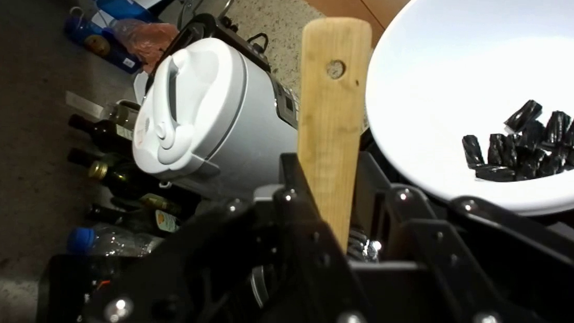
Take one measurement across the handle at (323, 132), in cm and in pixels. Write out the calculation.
Real span: about 2.4 cm
Edge pixels: (298, 130), (359, 135)
Span in pixels = sqrt((359 - 298)^2 + (135 - 130)^2) = 61 px
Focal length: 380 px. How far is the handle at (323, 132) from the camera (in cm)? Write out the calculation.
Depth = focal length * real span / span in pixels = 380 * 2.4 / 61 = 15.0 cm
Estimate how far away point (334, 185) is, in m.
0.16
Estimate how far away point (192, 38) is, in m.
0.84
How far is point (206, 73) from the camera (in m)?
0.61
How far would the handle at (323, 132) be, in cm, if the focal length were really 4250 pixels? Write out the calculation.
Depth = focal length * real span / span in pixels = 4250 * 2.4 / 61 = 167.2 cm
